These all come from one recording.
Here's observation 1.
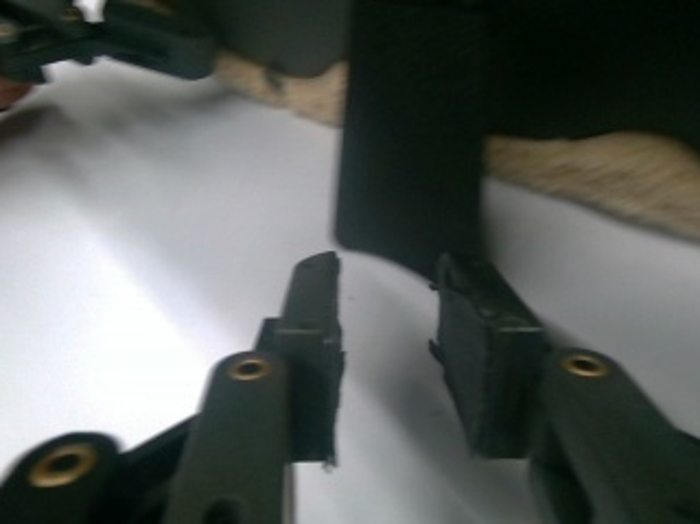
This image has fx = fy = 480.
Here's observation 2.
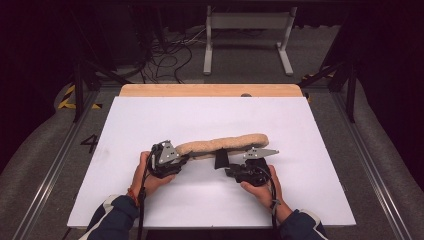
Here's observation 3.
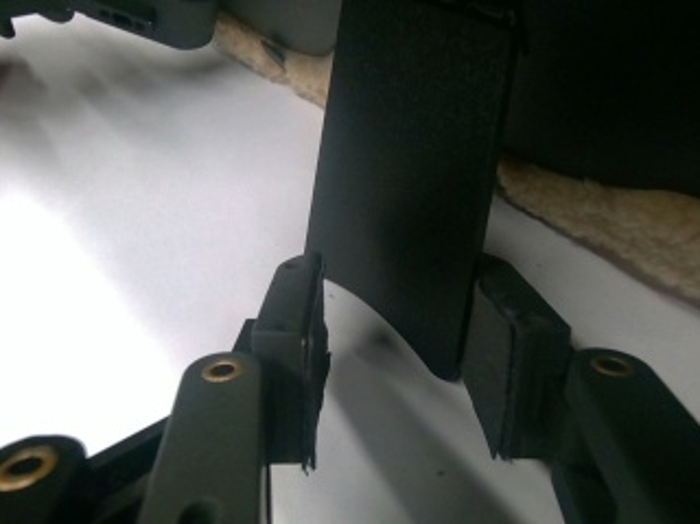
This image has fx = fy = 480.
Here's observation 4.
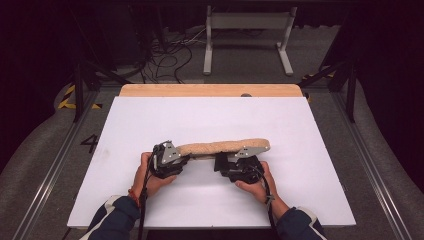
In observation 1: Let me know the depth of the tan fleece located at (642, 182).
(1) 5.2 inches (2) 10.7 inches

1

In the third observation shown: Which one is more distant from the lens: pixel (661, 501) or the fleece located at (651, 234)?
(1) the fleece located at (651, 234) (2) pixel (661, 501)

1

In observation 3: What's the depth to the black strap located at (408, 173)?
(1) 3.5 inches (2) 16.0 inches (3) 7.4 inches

1

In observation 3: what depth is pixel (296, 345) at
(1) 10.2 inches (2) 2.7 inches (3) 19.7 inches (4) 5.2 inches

2

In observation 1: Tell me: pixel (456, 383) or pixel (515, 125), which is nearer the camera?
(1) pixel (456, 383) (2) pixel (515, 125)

1

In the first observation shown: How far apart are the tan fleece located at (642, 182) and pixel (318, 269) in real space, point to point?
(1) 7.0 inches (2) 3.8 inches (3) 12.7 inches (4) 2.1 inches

2

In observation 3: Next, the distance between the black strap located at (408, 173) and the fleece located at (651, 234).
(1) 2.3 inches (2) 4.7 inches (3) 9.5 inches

1

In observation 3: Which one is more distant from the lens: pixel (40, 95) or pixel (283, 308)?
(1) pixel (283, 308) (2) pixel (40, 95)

2

